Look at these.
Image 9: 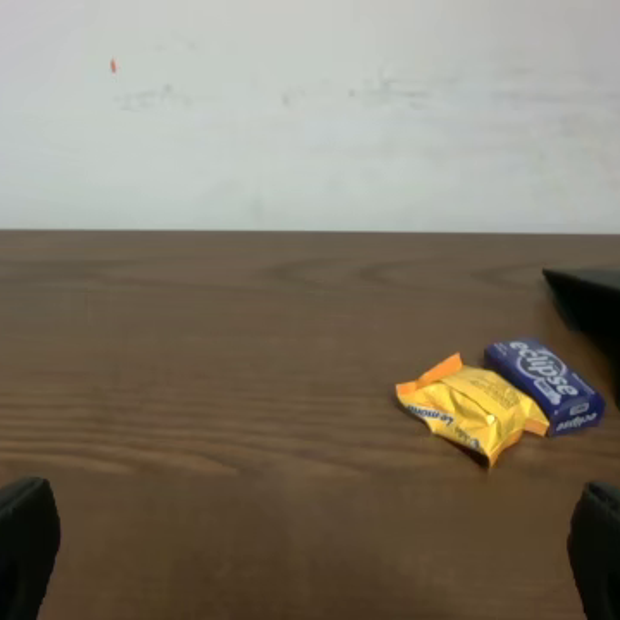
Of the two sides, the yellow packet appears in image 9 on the right.
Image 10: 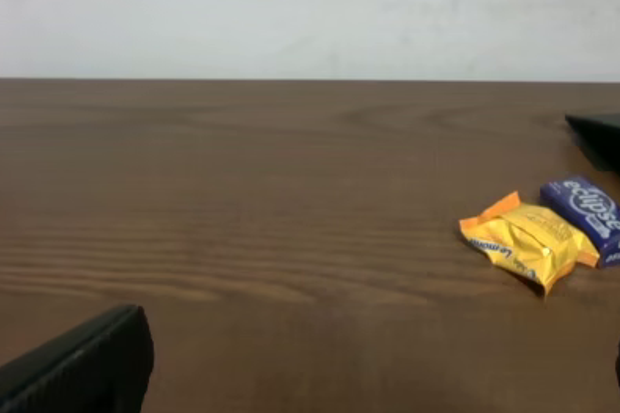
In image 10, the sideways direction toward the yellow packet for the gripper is right.
